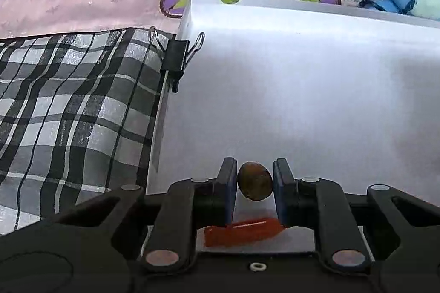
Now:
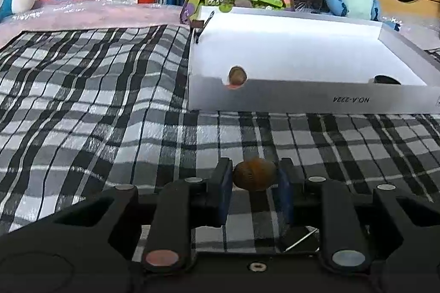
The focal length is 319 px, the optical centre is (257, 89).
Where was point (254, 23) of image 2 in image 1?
[276, 22]
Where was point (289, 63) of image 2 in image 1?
[332, 126]
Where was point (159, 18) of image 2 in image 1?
[133, 3]
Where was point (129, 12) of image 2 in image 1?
out of view
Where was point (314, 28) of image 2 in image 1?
[368, 31]
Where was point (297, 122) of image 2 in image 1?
out of view
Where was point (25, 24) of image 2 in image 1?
out of view
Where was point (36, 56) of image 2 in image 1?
out of view
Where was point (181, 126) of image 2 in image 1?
out of view
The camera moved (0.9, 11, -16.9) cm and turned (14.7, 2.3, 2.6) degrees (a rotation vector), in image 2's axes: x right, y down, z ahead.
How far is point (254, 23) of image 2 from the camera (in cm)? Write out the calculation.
Same point in image 1: (276, 22)
Lens distortion: small
Corrected for the turn = (276, 22) rotated by (-14.7, -2.3, -2.6) degrees = (262, 104)
Shift in y = 104 - 23 = 81 px
Pixels from centre = 104 - 89 = 15 px
Depth = (focal length · move down - pixels from centre · move ahead) / shift = (319 · 11 - 15 · (-16.9)) / 81 = (3509 - (-253.5)) / 81 = 3762.5 / 81 = 46.5 cm
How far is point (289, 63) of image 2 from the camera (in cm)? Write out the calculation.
Same point in image 1: (332, 126)
Lens distortion: small
Corrected for the turn = (332, 126) rotated by (-14.7, -2.3, -2.6) degrees = (327, 209)
Shift in y = 209 - 63 = 146 px
Pixels from centre = 209 - 89 = 120 px
Depth = (focal length · move down - pixels from centre · move ahead) / shift = (319 · 11 - 120 · (-16.9)) / 146 = (3509 - (-2028)) / 146 = 5537 / 146 = 37.9 cm
